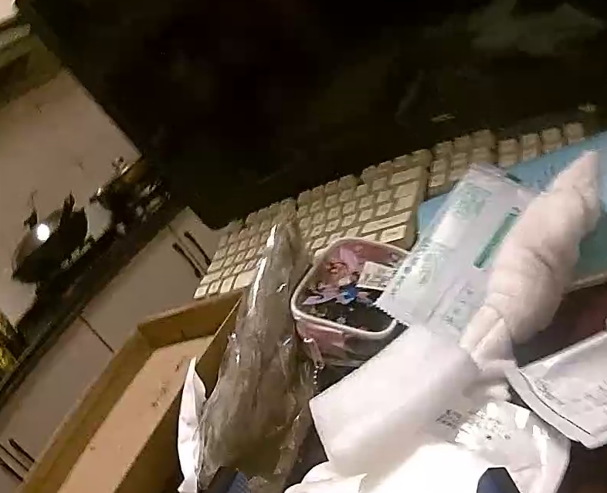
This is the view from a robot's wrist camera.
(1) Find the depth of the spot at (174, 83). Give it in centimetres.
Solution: 46.9 centimetres
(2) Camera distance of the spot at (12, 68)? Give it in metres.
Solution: 1.312 metres
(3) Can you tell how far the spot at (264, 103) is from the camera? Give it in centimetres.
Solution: 45.6 centimetres
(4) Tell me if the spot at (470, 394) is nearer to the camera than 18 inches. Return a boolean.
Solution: True
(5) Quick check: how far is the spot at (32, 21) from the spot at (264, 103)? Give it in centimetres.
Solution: 32.6 centimetres
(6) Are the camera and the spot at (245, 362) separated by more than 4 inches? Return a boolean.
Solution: True
